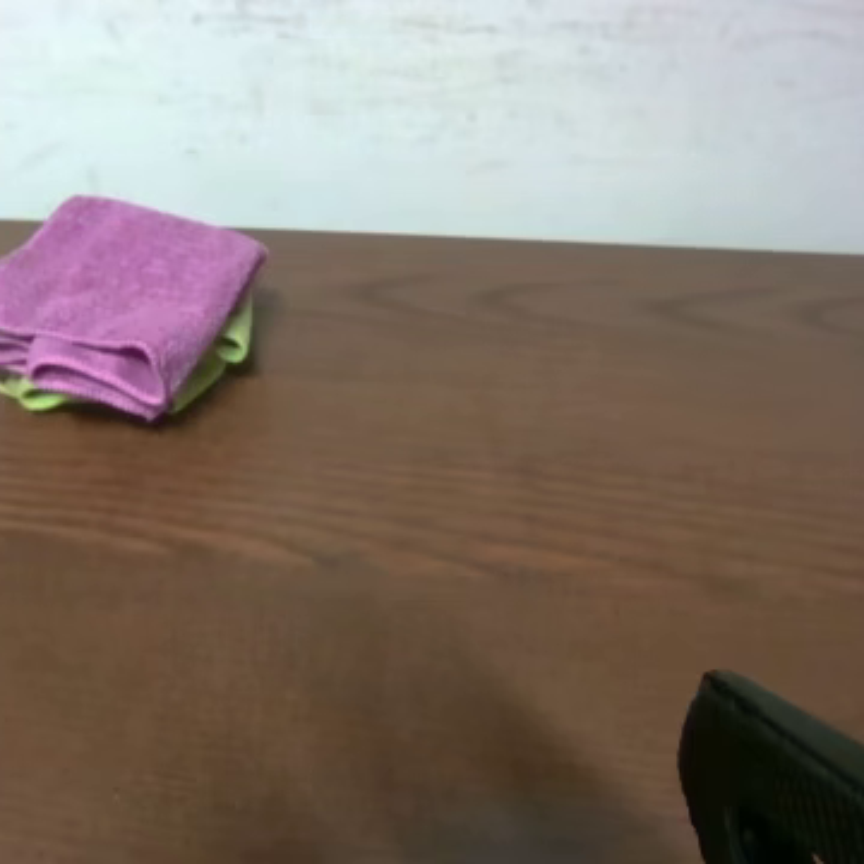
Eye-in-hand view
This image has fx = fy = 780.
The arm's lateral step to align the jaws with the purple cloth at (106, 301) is 108 mm to the left.
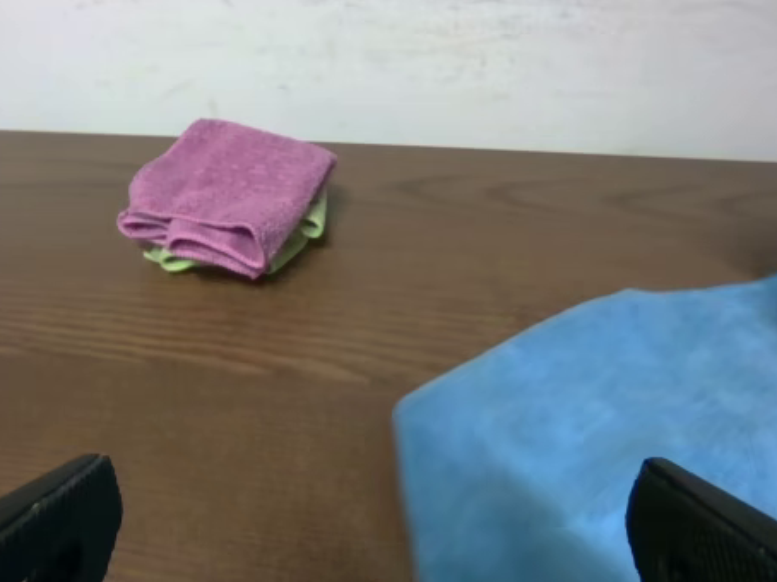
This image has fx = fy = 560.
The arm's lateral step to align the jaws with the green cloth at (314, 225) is 42 mm to the left.
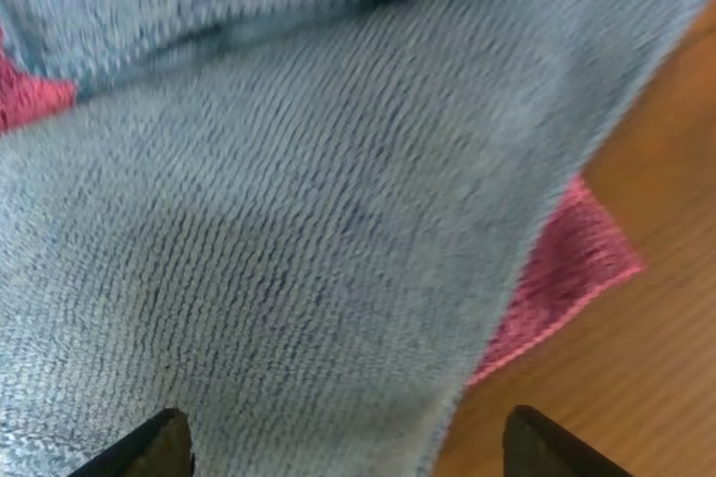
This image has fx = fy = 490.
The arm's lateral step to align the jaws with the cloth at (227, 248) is 22 mm to the left.
